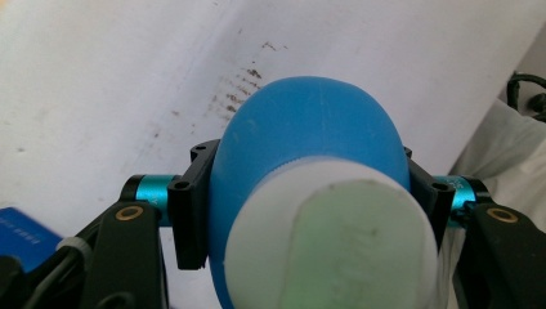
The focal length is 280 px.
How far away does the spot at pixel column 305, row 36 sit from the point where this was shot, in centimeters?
About 29.8 centimeters.

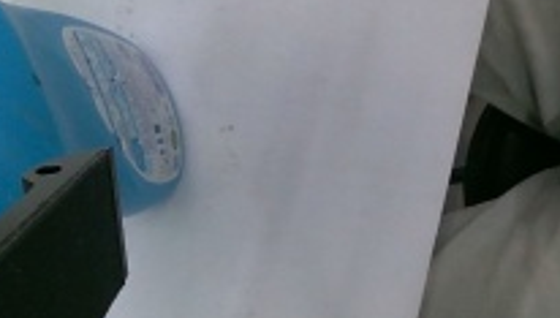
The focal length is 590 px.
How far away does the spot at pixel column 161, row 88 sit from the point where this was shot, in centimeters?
About 30.6 centimeters.

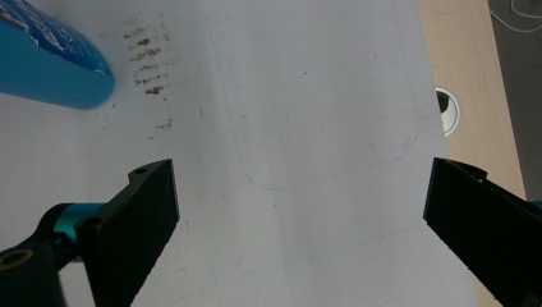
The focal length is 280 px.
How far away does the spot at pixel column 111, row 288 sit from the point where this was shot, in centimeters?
About 6.1 centimeters.

